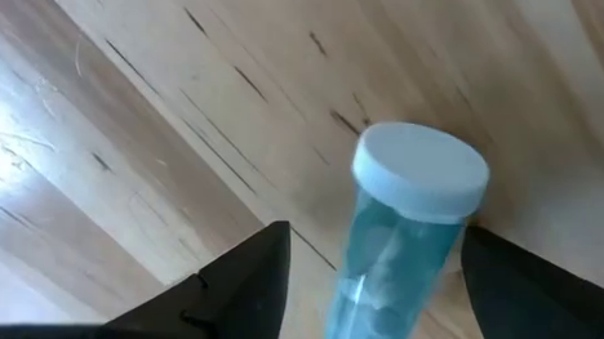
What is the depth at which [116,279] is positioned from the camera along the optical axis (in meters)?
0.156

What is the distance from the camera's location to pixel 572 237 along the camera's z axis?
108 mm

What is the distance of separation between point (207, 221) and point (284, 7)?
0.228 feet

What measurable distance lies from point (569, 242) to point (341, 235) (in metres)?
0.065

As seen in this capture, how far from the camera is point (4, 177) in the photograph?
0.147 meters

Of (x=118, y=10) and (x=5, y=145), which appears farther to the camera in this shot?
(x=5, y=145)

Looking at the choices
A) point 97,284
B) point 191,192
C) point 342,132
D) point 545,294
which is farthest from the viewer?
point 97,284

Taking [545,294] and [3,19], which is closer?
[545,294]

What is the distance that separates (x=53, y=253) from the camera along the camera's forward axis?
0.158 m

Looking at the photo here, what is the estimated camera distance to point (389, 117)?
0.351 feet

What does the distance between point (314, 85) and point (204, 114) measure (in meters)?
0.033

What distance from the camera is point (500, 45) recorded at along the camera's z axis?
0.306ft

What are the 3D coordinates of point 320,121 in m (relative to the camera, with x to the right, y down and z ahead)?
(0.005, -0.013, 0.112)

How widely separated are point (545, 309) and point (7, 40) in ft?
0.486

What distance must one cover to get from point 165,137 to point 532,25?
101 mm

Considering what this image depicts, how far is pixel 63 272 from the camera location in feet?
0.528

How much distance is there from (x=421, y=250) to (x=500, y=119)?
0.038 metres

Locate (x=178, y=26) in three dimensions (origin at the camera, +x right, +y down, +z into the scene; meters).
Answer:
(-0.031, -0.037, 0.111)

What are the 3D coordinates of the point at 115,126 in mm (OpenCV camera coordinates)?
(-54, -12, 128)

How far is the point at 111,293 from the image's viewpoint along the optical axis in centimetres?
16.0

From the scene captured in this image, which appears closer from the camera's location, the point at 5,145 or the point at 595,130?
the point at 595,130

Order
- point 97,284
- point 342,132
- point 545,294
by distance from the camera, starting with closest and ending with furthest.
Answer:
point 545,294, point 342,132, point 97,284

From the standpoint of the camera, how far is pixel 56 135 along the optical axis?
5.31 inches
